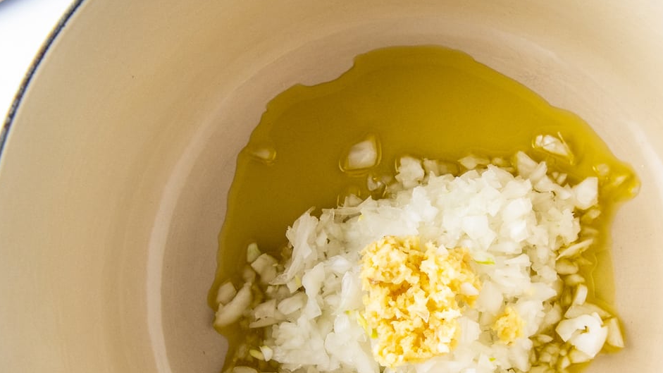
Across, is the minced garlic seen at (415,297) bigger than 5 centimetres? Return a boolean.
False
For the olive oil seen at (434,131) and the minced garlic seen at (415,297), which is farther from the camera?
That would be the olive oil.
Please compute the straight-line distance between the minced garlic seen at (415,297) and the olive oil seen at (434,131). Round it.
Roughly 3 inches.
